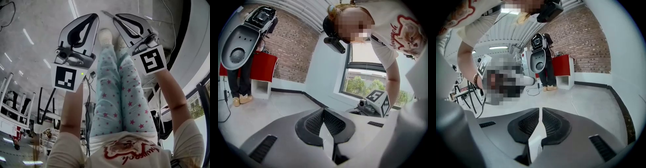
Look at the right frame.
Depth to the red cabinet at pixel column 562, row 66, please. (in metres) 0.951
Estimate the distance between the camera and the spot at pixel column 563, row 85. (in metres) 1.122
Under 2 metres from the camera, the spot at pixel column 536, row 92? Yes
Depth check: is the spot at pixel column 542, row 58 in front of the spot at pixel column 556, row 77 from the camera's point of view? Yes
What's the camera depth reading for the spot at pixel column 511, row 52 (metres)? 3.784
